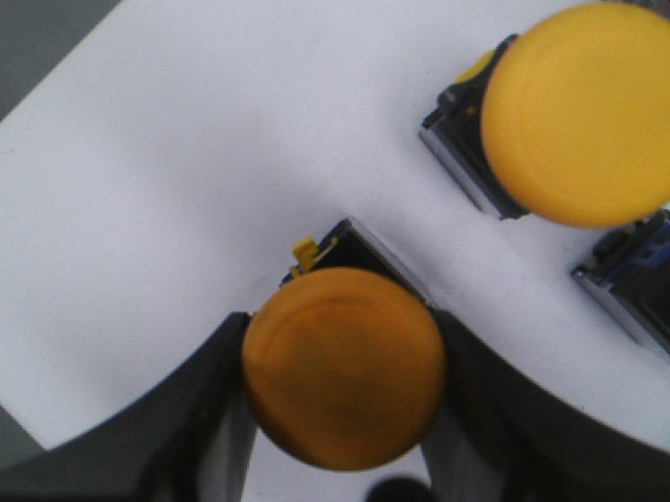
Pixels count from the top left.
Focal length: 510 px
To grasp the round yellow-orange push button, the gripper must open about 3.8 centimeters.
